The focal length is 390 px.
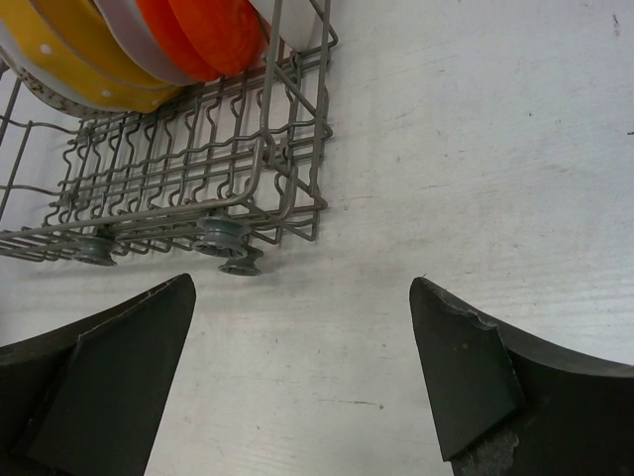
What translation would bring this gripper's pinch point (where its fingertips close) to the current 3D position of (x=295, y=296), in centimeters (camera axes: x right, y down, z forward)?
(-0.9, 2.0, 12.7)

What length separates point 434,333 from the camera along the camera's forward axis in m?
0.121

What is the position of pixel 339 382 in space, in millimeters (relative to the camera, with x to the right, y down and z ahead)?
(14, 87, 244)

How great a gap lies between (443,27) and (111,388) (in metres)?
0.299

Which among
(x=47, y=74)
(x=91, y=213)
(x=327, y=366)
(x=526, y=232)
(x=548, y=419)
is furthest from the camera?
(x=91, y=213)

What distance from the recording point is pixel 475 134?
0.799 ft

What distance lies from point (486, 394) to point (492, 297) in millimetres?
143

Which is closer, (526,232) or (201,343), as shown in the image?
(526,232)

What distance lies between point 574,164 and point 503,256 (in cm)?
6.3

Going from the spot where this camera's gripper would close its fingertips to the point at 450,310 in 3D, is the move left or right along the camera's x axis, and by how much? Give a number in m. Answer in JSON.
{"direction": "right", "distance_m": 0.043}

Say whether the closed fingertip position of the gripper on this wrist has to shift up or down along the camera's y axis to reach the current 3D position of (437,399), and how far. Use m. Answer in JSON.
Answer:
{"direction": "down", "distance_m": 0.031}

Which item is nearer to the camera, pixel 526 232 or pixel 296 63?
pixel 526 232

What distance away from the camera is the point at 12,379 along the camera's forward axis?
0.201ft

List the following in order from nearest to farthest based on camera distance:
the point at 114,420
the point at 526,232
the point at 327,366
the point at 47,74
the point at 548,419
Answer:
the point at 548,419 < the point at 114,420 < the point at 526,232 < the point at 327,366 < the point at 47,74

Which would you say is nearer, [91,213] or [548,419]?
[548,419]

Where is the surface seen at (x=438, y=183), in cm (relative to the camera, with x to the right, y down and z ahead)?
(7.7, -3.8, 24.7)

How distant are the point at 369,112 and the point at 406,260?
11.7 cm

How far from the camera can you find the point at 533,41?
241 millimetres

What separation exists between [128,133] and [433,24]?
329 mm

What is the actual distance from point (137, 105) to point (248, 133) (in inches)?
4.19

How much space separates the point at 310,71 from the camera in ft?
1.058

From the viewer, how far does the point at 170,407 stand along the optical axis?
30.5cm

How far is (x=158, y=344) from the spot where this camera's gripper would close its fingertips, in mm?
55

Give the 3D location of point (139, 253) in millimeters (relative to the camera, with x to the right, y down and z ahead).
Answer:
(-169, 9, 366)

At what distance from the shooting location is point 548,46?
9.27 inches

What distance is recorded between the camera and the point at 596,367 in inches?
2.62

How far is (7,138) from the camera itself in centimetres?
60.9
